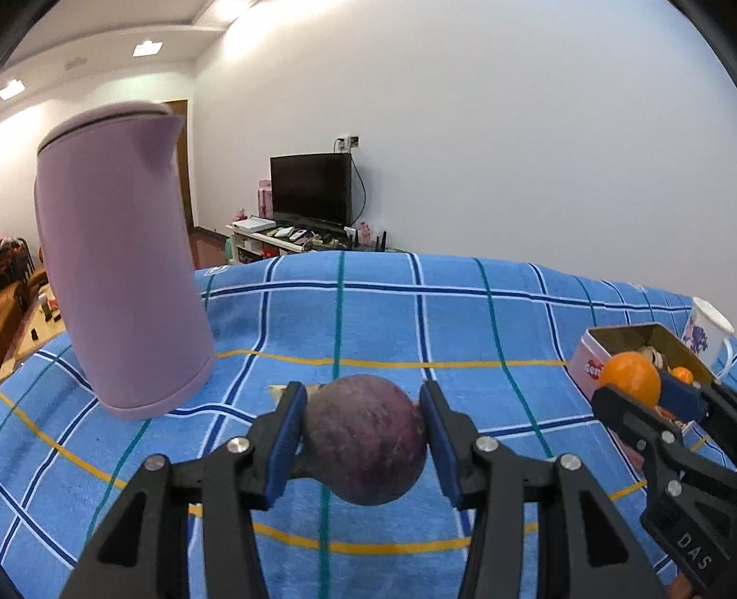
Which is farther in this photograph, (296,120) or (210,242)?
(210,242)

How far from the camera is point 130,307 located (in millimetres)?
148

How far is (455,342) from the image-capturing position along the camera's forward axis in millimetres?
269

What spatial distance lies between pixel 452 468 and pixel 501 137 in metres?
1.402

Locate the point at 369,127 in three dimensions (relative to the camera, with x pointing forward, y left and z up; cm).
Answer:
(149.6, -0.8, 99.8)

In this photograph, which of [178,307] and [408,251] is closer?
[178,307]

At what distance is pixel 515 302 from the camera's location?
0.960 ft

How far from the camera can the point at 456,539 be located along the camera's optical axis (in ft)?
0.372

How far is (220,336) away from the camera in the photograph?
275mm

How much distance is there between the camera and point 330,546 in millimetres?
110

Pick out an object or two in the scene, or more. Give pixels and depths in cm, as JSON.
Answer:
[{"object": "purple fruit", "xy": [366, 440], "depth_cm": 8.2}, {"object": "lilac kettle", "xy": [123, 265], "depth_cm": 13.8}]

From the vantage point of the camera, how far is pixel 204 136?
9.339 feet

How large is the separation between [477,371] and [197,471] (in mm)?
235

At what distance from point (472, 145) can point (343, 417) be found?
1.425 meters

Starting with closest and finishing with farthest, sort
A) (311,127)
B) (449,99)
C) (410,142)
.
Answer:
(449,99), (410,142), (311,127)

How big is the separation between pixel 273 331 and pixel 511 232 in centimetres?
125.0

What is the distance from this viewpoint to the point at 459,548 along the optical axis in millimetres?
108

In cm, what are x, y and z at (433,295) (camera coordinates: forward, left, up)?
(29.2, -6.6, 0.4)
